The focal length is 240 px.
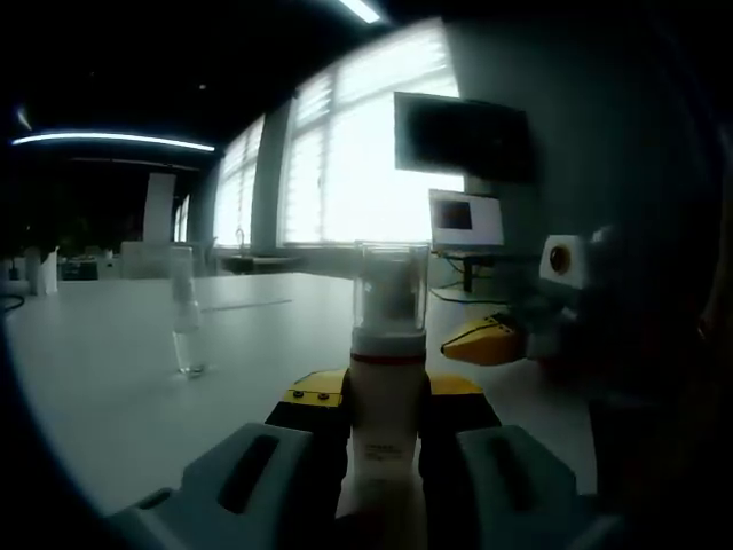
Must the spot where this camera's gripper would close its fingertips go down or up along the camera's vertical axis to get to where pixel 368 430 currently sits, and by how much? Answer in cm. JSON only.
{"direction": "down", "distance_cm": 1.9}

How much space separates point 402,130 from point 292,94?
225.4cm

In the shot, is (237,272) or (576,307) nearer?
(576,307)

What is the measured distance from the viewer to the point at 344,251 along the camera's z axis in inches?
65.76

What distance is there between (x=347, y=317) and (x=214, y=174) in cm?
451.2

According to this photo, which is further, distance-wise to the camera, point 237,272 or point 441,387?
point 237,272

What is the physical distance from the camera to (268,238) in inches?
90.39

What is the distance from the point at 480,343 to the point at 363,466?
0.383 feet

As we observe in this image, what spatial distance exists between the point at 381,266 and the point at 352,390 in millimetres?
52

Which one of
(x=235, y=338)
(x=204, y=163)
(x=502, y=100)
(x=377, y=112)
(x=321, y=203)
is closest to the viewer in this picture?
(x=235, y=338)

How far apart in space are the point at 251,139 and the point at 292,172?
1.469m

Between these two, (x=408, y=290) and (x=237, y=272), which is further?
(x=237, y=272)

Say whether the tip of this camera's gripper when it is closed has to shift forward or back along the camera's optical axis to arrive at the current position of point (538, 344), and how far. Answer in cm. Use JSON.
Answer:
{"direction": "forward", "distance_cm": 2.1}

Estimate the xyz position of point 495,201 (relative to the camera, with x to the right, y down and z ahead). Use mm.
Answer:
(541, -290, 954)

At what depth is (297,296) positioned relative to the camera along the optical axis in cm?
62.6

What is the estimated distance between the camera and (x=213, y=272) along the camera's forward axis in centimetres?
223.6

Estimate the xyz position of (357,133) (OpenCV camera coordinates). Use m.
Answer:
(-0.115, -0.998, 1.630)

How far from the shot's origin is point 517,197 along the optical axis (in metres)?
0.924

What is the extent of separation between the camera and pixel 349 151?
5.508 ft

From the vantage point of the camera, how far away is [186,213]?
14.255 ft

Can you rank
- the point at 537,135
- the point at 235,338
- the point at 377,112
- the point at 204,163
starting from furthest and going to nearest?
the point at 204,163
the point at 377,112
the point at 537,135
the point at 235,338

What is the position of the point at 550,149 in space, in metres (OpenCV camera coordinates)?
(0.804, -0.531, 0.787)

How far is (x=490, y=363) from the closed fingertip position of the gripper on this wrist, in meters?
0.097

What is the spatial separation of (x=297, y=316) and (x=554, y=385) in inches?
16.05

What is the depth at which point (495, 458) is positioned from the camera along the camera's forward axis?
4.2 centimetres

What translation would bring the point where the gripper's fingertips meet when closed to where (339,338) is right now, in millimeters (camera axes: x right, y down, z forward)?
(-43, 48, 195)

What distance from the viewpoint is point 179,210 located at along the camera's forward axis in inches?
162.26
